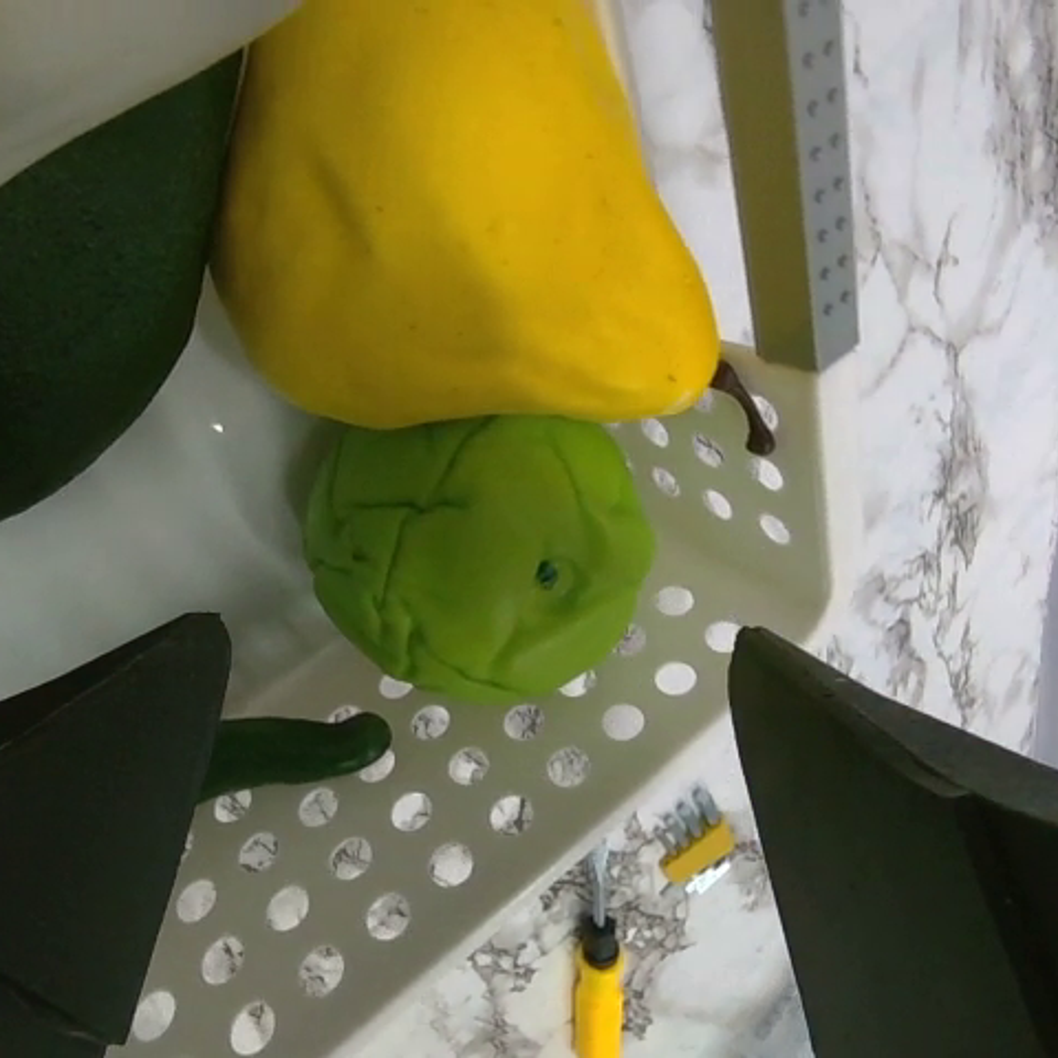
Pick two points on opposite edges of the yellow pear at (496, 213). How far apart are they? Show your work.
Actual size ≈ 6.4 cm
Endpoints: (221, 213), (664, 213)
Size in pixels = 664 − 221 = 443 px
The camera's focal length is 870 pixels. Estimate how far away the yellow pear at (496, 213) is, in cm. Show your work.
Depth = focal length × actual size / size in pixels = 870 × 6.4 / 443 = 12.6 cm
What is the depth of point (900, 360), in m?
0.31
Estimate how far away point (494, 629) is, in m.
0.15
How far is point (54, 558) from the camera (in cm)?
16.7
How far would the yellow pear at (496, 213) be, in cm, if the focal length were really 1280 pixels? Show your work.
Depth = focal length × actual size / size in pixels = 1280 × 6.4 / 443 = 18.5 cm
